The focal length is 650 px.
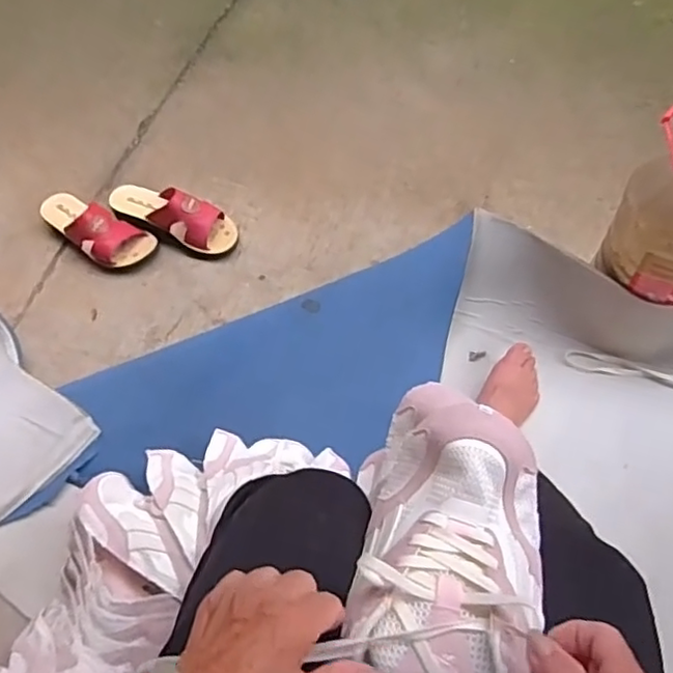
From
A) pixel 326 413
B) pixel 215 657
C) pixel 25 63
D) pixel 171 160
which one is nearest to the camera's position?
pixel 215 657

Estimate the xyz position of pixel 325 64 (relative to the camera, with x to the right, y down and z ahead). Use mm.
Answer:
(-22, -551, 1301)

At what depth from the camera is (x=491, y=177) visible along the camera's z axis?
111.9 cm

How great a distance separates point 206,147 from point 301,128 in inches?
7.13

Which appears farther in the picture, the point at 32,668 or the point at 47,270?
the point at 47,270

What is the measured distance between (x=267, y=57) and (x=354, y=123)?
0.861 feet

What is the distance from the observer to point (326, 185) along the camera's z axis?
1.156 m

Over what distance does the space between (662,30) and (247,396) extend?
1132 mm

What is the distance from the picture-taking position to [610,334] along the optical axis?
90.6 cm

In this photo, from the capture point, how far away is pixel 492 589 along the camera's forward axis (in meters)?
0.409

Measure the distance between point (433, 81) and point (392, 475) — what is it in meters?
0.998

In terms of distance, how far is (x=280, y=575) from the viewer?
408 millimetres

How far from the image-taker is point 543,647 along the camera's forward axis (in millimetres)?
359

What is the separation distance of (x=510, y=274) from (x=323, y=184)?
39.6 centimetres

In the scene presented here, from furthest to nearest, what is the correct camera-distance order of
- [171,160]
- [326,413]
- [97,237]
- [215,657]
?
[171,160] → [97,237] → [326,413] → [215,657]

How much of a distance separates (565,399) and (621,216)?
0.892 ft

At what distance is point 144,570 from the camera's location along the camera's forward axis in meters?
0.709

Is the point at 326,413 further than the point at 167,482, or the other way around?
the point at 326,413

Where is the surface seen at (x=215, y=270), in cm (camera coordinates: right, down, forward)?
(-19.6, -10.9, 105.1)

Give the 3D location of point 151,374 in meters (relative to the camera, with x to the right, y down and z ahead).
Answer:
(-0.259, 0.053, 0.918)

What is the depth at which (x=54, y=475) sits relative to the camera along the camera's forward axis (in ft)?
2.913

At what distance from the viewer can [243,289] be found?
1.036 meters

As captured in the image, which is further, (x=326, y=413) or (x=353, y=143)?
(x=353, y=143)
